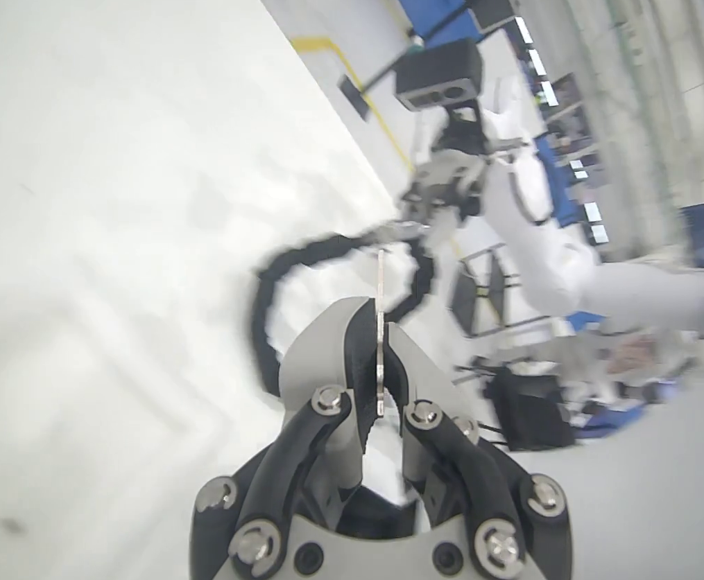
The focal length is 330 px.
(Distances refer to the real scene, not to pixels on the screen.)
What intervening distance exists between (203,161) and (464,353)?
2.345 meters

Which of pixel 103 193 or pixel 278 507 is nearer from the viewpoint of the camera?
pixel 278 507

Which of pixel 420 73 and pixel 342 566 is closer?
pixel 342 566

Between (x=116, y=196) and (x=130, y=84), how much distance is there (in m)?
0.134

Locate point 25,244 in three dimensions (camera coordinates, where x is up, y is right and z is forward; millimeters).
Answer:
(32, -231, 241)

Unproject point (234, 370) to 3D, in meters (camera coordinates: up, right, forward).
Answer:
(-0.079, -0.114, 0.325)

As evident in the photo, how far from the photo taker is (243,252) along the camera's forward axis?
38.5 centimetres

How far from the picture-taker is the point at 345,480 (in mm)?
91

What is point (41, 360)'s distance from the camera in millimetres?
212

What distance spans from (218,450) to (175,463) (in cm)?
4.0

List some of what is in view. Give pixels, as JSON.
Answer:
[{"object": "thin silver key", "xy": [381, 304]}, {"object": "black chain", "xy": [272, 282]}]

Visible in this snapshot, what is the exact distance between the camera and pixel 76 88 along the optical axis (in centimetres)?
31.0

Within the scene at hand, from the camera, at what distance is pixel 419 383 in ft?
0.318

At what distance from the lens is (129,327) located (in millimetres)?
272

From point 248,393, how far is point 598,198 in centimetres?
582.8

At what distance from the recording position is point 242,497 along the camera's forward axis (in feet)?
0.239

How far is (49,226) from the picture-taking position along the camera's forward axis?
0.842 feet
